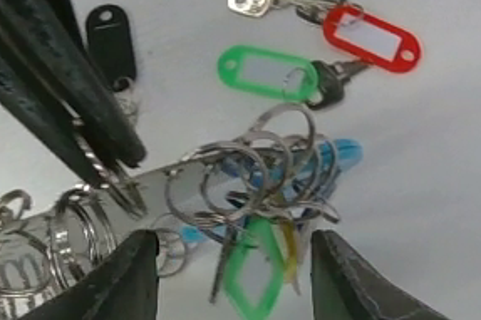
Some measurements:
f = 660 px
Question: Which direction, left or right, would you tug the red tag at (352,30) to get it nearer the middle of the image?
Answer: left

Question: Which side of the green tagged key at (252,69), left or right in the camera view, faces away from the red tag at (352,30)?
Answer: left

